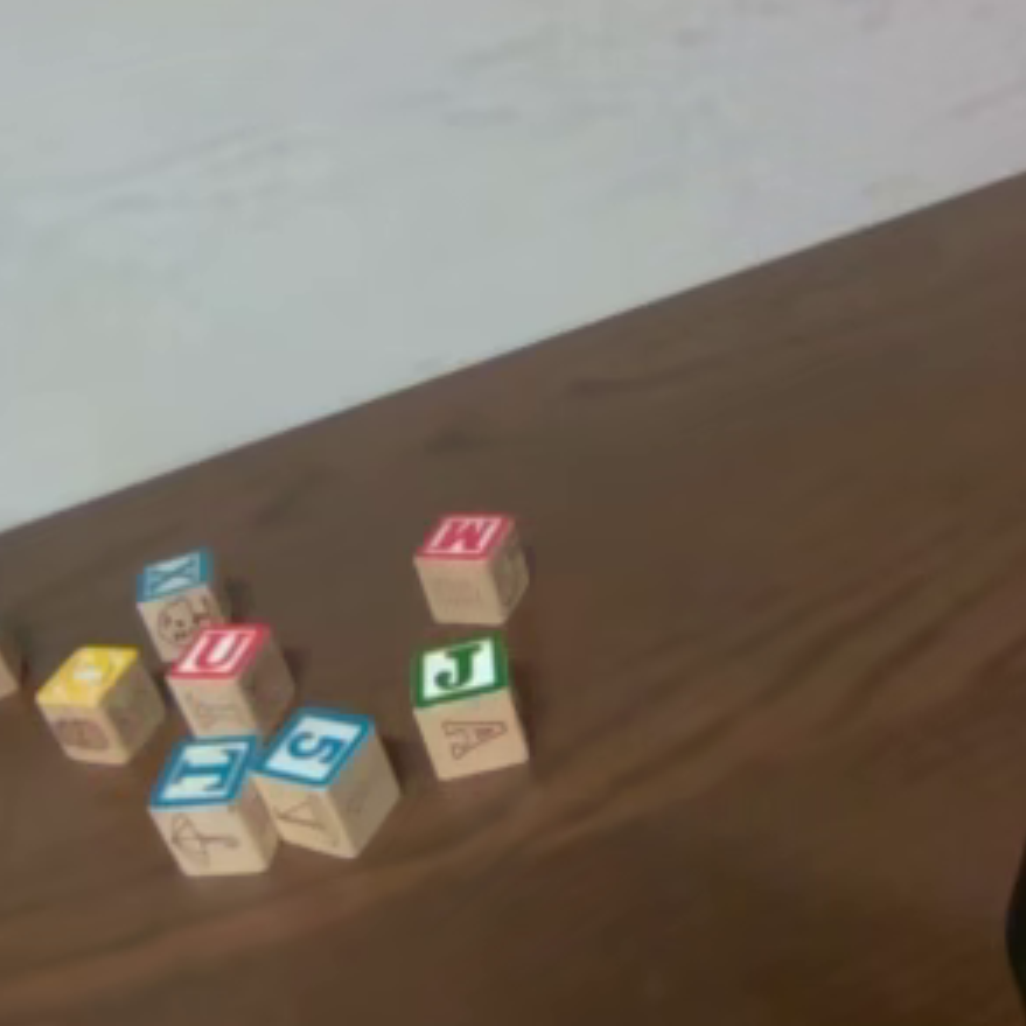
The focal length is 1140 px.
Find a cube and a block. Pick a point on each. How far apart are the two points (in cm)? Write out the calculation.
Cube: at (467, 695), depth ≈ 34.3 cm
Block: at (327, 779), depth ≈ 32.7 cm
Offset across the image ≈ 4.6 cm
Depth offset = 34.3 − 32.7 = 1.6 cm
Straight-line distance = √(offset across the image² + depth offset²) = √(4.6² + 1.6²) = 4.9 cm
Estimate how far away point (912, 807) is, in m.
0.297
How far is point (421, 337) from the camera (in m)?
0.619
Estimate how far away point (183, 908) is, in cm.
34.4
